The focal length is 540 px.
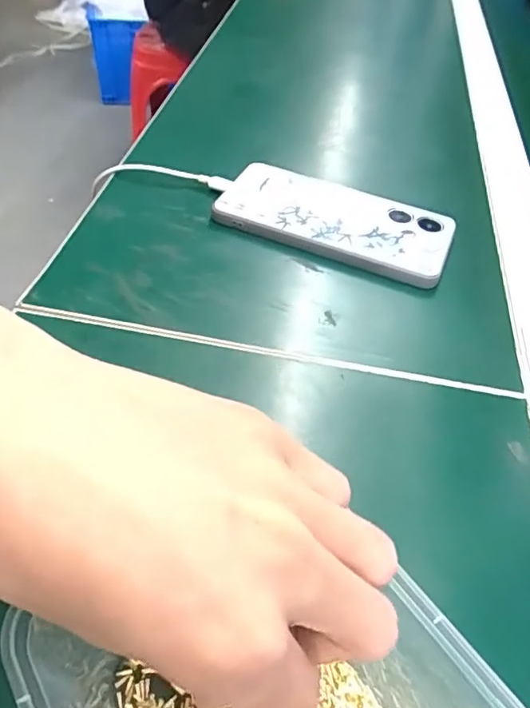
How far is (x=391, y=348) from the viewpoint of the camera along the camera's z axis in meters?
0.324

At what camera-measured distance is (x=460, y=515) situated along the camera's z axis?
1.021 feet

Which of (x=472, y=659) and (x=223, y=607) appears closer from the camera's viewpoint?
(x=223, y=607)

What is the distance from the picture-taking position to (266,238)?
1.259ft

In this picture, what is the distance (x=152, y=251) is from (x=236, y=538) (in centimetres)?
28.0

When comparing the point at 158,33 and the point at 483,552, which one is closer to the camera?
the point at 483,552

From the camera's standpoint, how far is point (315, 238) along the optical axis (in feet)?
1.244

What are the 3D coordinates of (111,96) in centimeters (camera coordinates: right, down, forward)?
(-52.6, -88.1, 184.0)

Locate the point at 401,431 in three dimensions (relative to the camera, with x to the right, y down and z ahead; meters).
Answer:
(0.081, 0.046, 0.318)

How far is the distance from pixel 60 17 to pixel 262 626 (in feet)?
8.307

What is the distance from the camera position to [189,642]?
0.117 m

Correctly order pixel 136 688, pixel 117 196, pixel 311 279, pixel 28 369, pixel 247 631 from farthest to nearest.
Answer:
1. pixel 117 196
2. pixel 311 279
3. pixel 136 688
4. pixel 28 369
5. pixel 247 631

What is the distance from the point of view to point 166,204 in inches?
16.14

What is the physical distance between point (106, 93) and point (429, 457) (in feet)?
6.246

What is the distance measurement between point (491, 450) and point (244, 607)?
0.230 metres

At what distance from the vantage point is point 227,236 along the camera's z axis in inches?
15.37

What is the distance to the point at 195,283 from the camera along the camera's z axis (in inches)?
13.75

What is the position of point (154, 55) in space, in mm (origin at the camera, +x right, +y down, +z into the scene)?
(-278, -751, 1353)

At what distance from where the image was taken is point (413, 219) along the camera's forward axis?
39.9 cm

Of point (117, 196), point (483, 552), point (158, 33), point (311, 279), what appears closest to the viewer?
point (483, 552)

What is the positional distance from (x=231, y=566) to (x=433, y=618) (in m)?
0.082

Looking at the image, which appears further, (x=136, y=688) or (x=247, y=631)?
(x=136, y=688)

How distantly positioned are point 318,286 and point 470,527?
6.76 inches
